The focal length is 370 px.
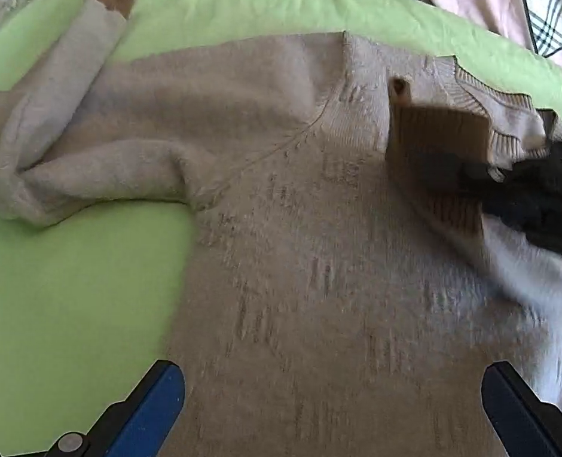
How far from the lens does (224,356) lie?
148 mm

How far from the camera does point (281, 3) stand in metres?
0.328

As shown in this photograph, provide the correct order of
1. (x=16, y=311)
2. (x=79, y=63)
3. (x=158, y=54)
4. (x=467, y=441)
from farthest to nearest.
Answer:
(x=158, y=54) > (x=79, y=63) > (x=16, y=311) > (x=467, y=441)

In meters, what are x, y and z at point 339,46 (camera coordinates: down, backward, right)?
(-0.148, -0.272, 0.043)

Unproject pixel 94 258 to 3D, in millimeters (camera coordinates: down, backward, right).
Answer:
(14, -180, -101)

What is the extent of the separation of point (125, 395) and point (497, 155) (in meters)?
0.315

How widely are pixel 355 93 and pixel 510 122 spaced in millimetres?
171

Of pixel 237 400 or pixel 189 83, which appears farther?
pixel 189 83

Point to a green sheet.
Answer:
(12, 288)

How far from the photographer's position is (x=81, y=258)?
0.588ft

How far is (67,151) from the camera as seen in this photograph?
0.634 feet

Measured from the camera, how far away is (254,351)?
0.152 metres

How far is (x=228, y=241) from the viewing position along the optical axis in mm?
176

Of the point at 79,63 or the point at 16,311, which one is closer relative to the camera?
the point at 16,311

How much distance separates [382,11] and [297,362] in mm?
366

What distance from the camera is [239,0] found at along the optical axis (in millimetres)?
320

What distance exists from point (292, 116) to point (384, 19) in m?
0.214

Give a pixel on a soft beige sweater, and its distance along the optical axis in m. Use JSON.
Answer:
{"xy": [341, 288], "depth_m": 0.178}

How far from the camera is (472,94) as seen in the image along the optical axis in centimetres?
29.5

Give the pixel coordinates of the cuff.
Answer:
(436, 138)
